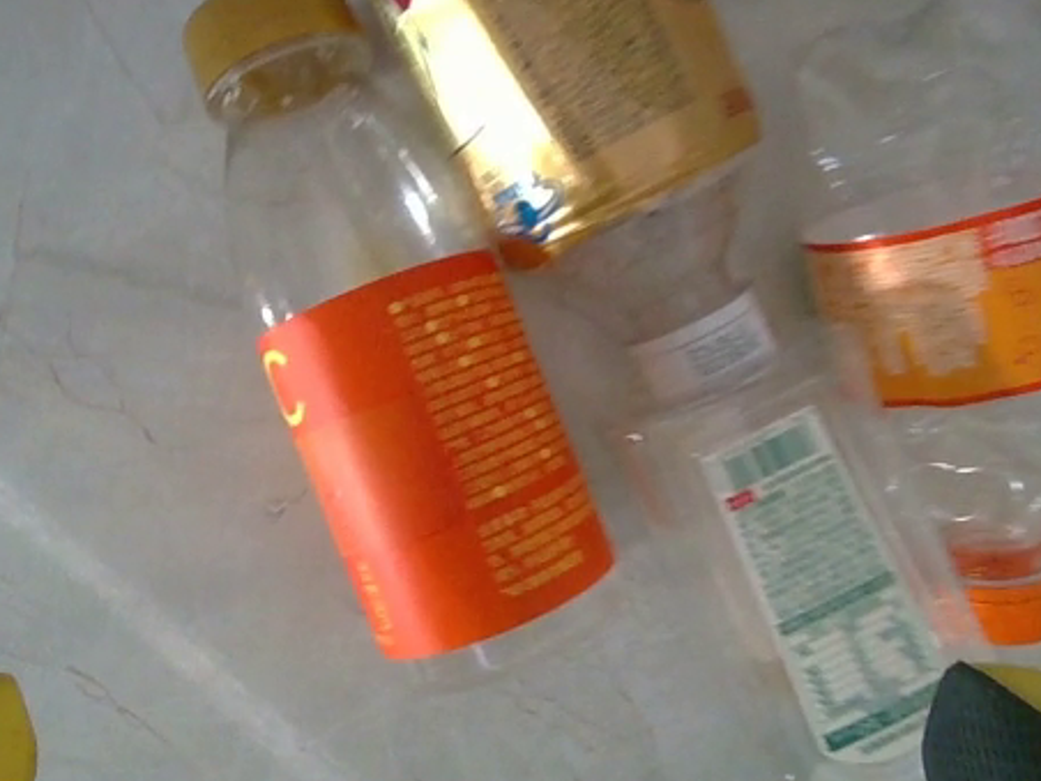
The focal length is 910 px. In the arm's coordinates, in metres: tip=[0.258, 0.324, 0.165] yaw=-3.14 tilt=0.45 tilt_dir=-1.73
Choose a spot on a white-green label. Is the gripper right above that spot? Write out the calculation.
White-green label: pixel (788, 558)
Spot straight below the gripper: (444, 547)
Offset right in the image: about 0.072 m
Offset up in the image: about -0.005 m
Image right, in the arm's axes = (cos(yaw), sin(yaw)) = (cos(-3.14), sin(-3.14)) = (-1.000, -0.002)
Image up, in the arm's axes = (-sin(yaw), cos(yaw)) = (0.002, -1.000)
Move = offset right * image right + offset up * image up = 0.072 * (-1.000, -0.002) + (-0.005) * (0.002, -1.000) = (-0.072, 0.005) m
Goal = tip + move = (0.258, 0.324) + (-0.072, 0.005) = (0.186, 0.329) m
Length of the move = sqrt((-0.072)^2 + 0.005^2) = 0.072 m
Lined up (within 0.02 m)? 0.072 >= 0.02, so no
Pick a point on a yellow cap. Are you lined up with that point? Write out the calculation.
Yellow cap: pixel (275, 33)
Spot straight below the gripper: (444, 547)
Offset right in the image: about -0.034 m
Offset up in the image: about 0.108 m
Image right, in the arm's axes = (cos(yaw), sin(yaw)) = (cos(-3.14), sin(-3.14)) = (-1.000, -0.002)
Image up, in the arm's axes = (-sin(yaw), cos(yaw)) = (0.002, -1.000)
Move = offset right * image right + offset up * image up = -0.034 * (-1.000, -0.002) + 0.108 * (0.002, -1.000) = (0.034, -0.108) m
Goal = tip + move = (0.258, 0.324) + (0.034, -0.108) = (0.292, 0.216) m
Length of the move = sqrt(0.034^2 + (-0.108)^2) = 0.113 m
Lined up (within 0.02 m)? 0.113 >= 0.02, so no
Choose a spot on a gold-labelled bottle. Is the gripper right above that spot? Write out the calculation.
Gold-labelled bottle: pixel (570, 51)
Spot straight below the gripper: (444, 547)
Offset right in the image: about 0.025 m
Offset up in the image: about 0.095 m
Image right, in the arm's axes = (cos(yaw), sin(yaw)) = (cos(-3.14), sin(-3.14)) = (-1.000, -0.002)
Image up, in the arm's axes = (-sin(yaw), cos(yaw)) = (0.002, -1.000)
Move = offset right * image right + offset up * image up = 0.025 * (-1.000, -0.002) + 0.095 * (0.002, -1.000) = (-0.025, -0.095) m
Goal = tip + move = (0.258, 0.324) + (-0.025, -0.095) = (0.233, 0.229) m
Length of the move = sqrt((-0.025)^2 + (-0.095)^2) = 0.098 m
Lined up (within 0.02 m)? 0.098 >= 0.02, so no
